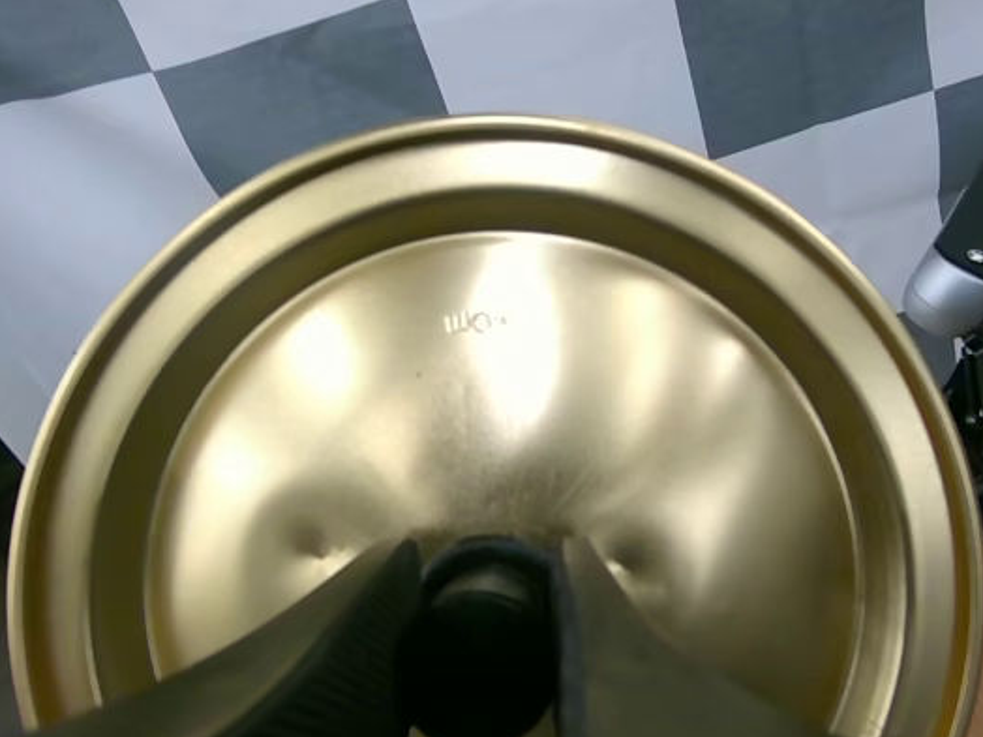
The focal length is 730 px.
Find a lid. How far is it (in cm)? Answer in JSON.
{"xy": [541, 329], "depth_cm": 15.0}
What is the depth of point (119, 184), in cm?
45.5
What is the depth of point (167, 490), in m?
0.152
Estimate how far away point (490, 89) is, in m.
0.466
